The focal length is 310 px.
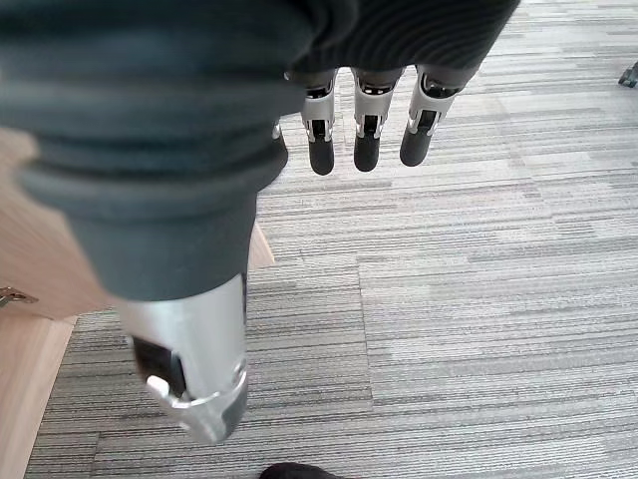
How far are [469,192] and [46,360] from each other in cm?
84.3

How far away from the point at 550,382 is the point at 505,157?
46.8 centimetres

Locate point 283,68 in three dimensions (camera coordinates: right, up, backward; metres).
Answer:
(-0.003, 0.030, -0.051)

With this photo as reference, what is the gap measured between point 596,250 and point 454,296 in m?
0.283

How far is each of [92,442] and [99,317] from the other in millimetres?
201

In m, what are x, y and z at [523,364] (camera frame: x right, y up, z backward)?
(0.342, -0.171, -0.491)

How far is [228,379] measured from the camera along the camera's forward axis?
0.238ft

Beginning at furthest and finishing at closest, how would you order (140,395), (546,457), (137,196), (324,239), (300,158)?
(300,158), (324,239), (140,395), (546,457), (137,196)

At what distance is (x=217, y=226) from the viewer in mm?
55

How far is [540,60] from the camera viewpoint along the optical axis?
840 millimetres

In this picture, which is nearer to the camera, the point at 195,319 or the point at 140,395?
the point at 195,319

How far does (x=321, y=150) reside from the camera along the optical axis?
0.567 ft

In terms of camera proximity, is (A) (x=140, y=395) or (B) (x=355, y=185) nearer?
(A) (x=140, y=395)

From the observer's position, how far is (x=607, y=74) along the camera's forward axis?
0.804 metres

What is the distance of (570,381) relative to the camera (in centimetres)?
47.5

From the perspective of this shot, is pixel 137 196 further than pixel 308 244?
No

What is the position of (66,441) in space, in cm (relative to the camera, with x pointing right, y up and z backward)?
(-37.0, -29.1, -48.8)

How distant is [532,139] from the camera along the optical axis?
714 mm

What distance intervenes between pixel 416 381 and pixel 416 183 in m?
0.403

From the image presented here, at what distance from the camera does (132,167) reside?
0.047 metres

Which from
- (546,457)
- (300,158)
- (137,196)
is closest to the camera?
(137,196)

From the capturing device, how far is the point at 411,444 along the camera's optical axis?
452 millimetres

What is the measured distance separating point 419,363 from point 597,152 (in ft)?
2.077
